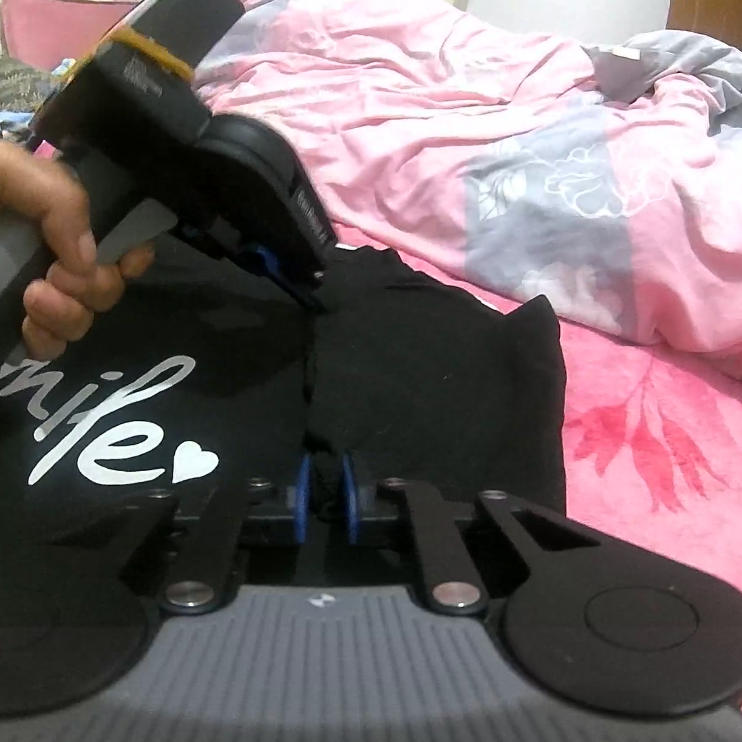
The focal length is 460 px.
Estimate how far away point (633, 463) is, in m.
0.20
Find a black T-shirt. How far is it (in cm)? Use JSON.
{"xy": [205, 370], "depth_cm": 20.3}
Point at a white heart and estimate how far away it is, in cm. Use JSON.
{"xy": [194, 459], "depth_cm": 16.0}
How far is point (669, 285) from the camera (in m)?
0.28
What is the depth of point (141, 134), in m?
0.11
